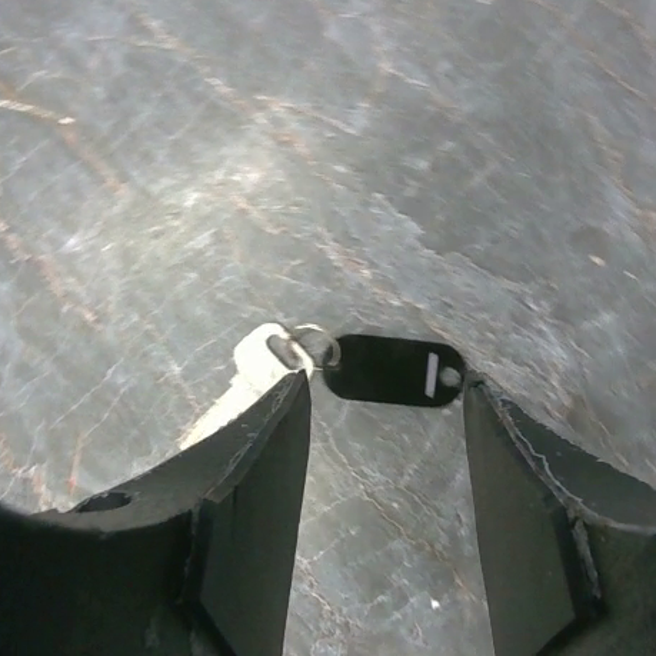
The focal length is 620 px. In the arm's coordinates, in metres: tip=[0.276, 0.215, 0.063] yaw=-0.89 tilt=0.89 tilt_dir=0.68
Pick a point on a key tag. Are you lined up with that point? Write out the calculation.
Key tag: at (398, 370)
Spot straight below the gripper: (388, 364)
Offset right in the image: about 0.003 m
Offset up in the image: about -0.003 m
Image right, in the arm's axes = (cos(yaw), sin(yaw)) = (cos(-0.89), sin(-0.89)) = (0.629, -0.777)
Image up, in the arm's axes = (-sin(yaw), cos(yaw)) = (0.777, 0.629)
Move = offset right * image right + offset up * image up = 0.003 * (0.629, -0.777) + (-0.003) * (0.777, 0.629) = (0.000, -0.004) m
New position = tip + move = (0.276, 0.215) + (0.000, -0.004) = (0.276, 0.211) m
Length of the move = sqrt(0.000^2 + (-0.004)^2) = 0.004 m
Lined up (within 0.02 m)? 0.004 < 0.02, so yes
